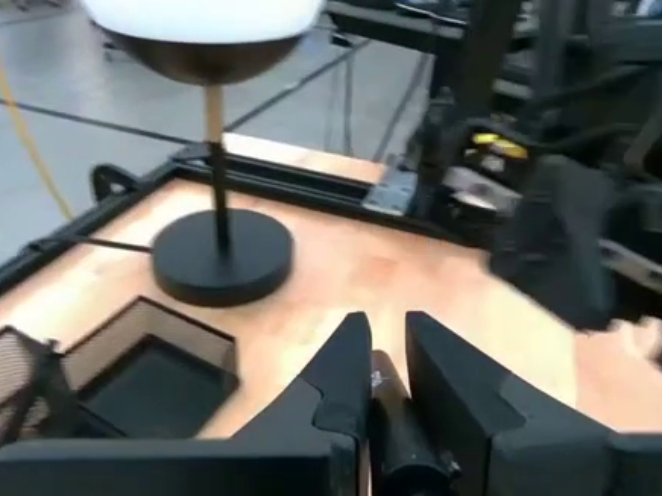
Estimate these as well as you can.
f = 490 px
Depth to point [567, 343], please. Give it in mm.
Depth: 473 millimeters.

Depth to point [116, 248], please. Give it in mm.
Depth: 539 millimeters.

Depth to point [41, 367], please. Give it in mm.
Depth: 294 millimeters.

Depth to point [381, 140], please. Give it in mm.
Depth: 3056 millimeters.

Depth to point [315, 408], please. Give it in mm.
Depth: 64 millimeters.

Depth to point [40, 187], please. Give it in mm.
Depth: 2478 millimeters.

